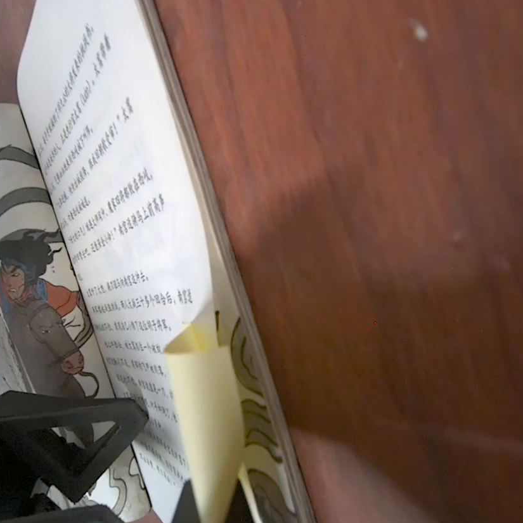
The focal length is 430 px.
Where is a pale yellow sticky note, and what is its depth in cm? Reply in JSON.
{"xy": [203, 445], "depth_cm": 8.0}
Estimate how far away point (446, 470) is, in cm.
7.0
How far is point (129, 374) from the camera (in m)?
0.21
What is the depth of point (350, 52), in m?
0.06
